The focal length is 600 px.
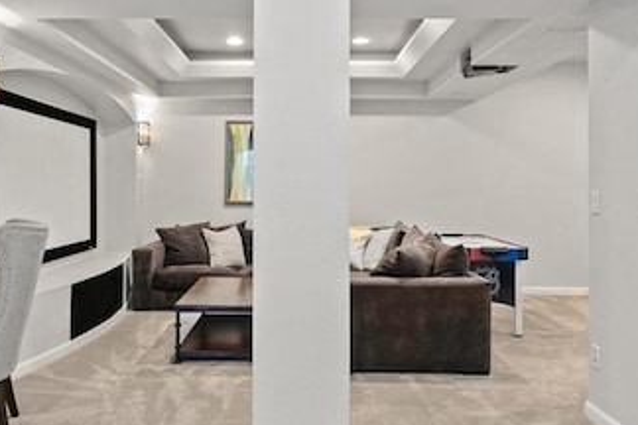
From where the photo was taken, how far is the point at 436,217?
752cm

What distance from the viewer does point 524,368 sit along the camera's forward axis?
4381 millimetres

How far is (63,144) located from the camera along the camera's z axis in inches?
223

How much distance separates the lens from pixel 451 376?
13.6ft

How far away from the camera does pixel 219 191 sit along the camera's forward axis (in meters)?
7.47

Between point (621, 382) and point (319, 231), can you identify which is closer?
point (319, 231)

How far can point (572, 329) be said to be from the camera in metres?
5.56

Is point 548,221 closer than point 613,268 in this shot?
No

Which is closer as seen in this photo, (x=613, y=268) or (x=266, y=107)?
(x=266, y=107)

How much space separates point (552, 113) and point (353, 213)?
267cm

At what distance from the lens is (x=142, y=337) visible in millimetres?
5099

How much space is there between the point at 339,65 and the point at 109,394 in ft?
8.68

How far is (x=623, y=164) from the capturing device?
10.2ft

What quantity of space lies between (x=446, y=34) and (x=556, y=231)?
3.44 m

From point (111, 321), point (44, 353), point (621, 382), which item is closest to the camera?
point (621, 382)

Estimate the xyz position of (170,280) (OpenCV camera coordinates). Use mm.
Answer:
(-1509, 678, 6051)

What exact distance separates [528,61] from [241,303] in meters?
3.30

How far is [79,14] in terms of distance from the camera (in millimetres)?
3590

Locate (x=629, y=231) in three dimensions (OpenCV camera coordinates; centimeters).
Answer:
(153, 9, 307)

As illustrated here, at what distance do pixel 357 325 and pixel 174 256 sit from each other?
2.84 m

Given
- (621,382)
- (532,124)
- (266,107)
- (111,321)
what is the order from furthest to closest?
(532,124)
(111,321)
(621,382)
(266,107)

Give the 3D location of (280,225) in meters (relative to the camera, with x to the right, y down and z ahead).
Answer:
(-0.15, 0.04, 2.23)

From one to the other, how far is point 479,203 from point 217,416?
4.92 metres
